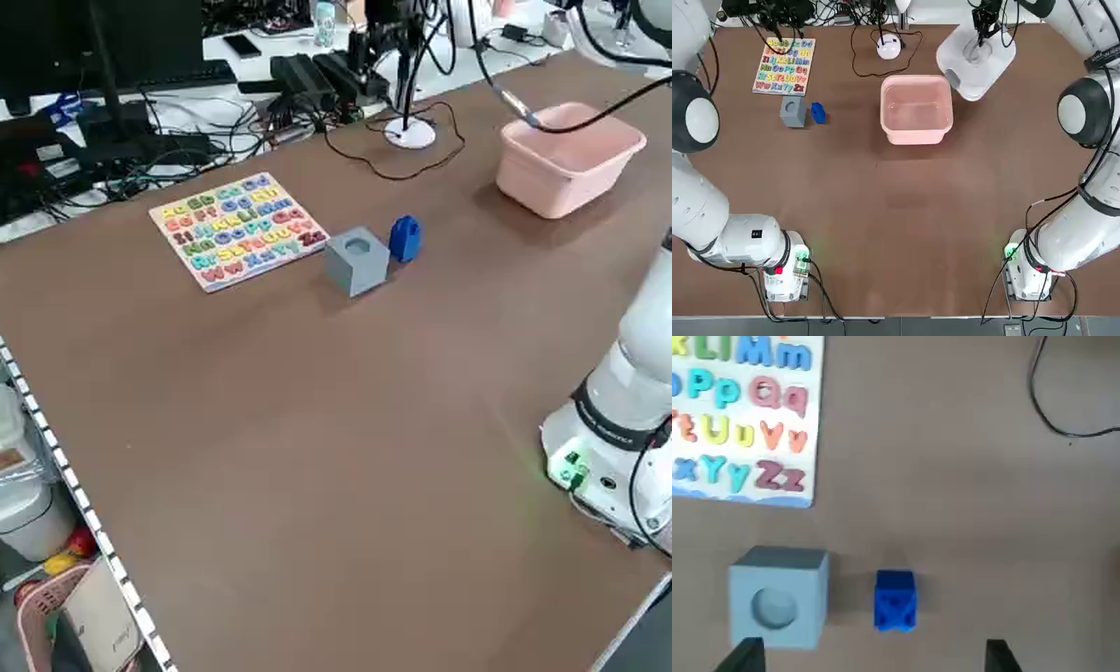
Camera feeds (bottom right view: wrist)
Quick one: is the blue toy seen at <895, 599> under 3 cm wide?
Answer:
nope
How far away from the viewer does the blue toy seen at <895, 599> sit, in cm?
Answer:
approx. 40.3 cm
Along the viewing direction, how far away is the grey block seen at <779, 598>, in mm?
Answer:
approx. 400 mm
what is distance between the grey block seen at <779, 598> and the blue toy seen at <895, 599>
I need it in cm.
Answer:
approx. 12.5 cm
